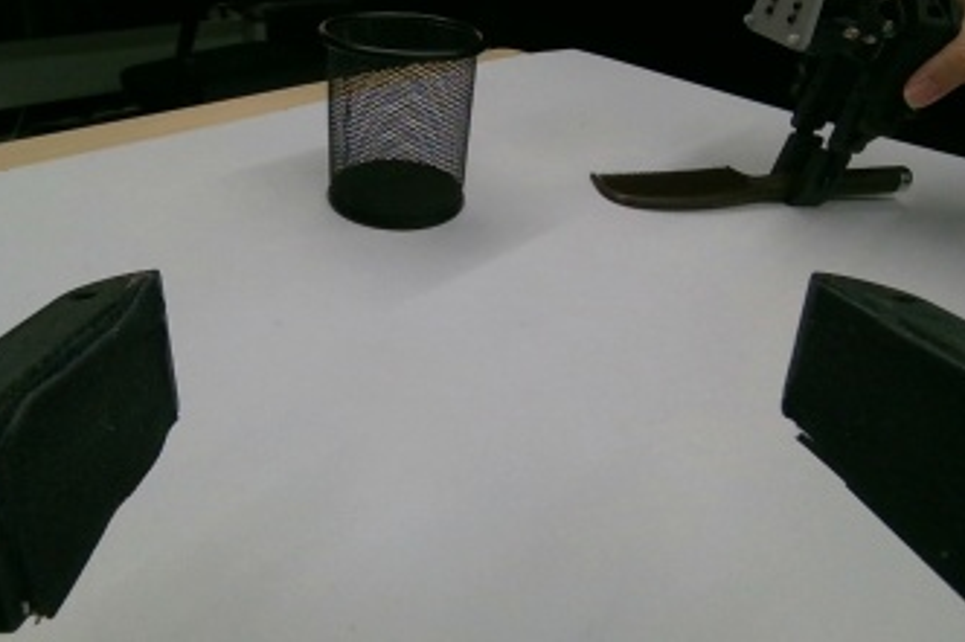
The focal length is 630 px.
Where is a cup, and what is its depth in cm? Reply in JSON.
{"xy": [402, 53], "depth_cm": 29.8}
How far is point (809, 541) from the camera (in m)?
0.210
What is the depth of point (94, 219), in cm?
34.5
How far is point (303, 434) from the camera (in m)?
0.233
